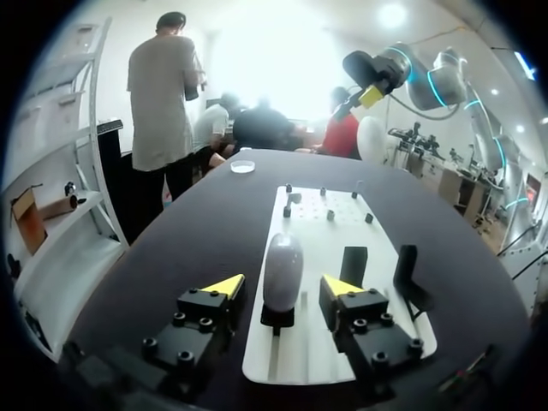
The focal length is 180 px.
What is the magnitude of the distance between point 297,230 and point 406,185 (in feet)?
1.389

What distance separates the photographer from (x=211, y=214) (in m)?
0.249

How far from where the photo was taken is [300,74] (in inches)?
84.67

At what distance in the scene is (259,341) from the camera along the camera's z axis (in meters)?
0.098

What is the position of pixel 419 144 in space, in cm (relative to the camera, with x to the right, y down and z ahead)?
(150.8, -71.6, 145.1)

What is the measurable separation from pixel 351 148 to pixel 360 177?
3.231 feet

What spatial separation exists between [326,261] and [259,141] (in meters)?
1.553

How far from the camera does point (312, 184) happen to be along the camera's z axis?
0.369m

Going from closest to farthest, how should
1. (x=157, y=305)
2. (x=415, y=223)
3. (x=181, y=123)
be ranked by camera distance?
(x=157, y=305) < (x=415, y=223) < (x=181, y=123)

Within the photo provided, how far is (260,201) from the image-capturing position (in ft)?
0.953

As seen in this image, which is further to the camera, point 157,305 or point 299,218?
point 299,218

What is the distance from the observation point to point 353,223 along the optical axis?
0.239m

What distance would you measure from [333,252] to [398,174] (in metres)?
0.540

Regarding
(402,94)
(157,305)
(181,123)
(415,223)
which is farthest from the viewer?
(402,94)

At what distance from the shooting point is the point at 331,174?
0.440 metres

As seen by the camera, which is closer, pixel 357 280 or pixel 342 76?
pixel 357 280

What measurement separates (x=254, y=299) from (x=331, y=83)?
2.927 metres

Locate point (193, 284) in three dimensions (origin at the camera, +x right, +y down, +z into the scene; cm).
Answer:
(-8.2, 6.9, 14.1)

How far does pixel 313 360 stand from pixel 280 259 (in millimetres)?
75

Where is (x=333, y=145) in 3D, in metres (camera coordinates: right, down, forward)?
(0.415, -0.515, 1.356)

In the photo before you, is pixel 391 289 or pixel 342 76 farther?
pixel 342 76

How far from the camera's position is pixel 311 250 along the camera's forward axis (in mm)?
186

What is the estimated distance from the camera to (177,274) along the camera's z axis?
5.83 inches
